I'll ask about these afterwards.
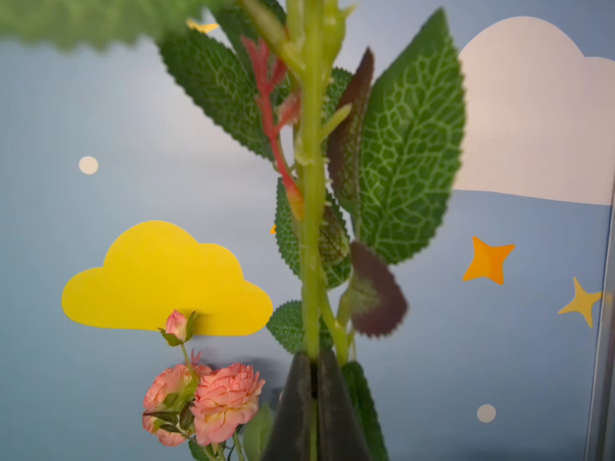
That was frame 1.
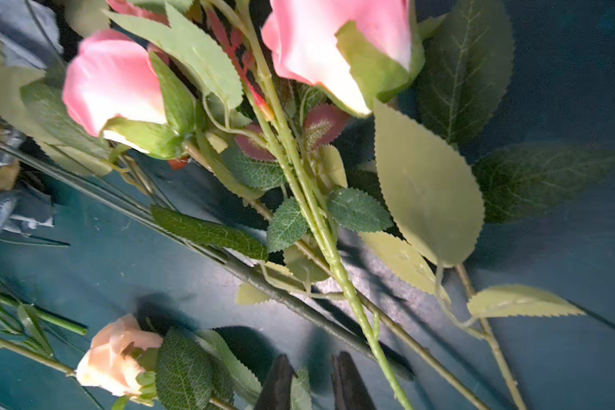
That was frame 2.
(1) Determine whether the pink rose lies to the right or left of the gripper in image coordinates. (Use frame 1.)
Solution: left
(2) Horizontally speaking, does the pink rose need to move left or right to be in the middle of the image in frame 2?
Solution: right
